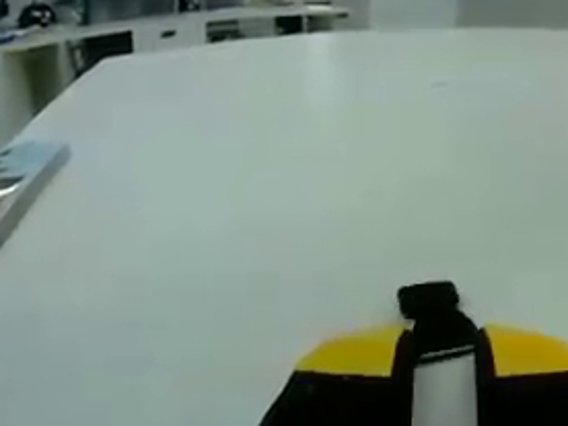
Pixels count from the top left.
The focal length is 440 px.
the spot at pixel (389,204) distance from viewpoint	189 mm
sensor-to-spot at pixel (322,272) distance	153 mm
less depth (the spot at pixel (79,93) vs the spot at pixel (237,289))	the spot at pixel (237,289)
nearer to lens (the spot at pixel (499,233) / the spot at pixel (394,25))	the spot at pixel (499,233)
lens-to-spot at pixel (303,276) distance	151 mm
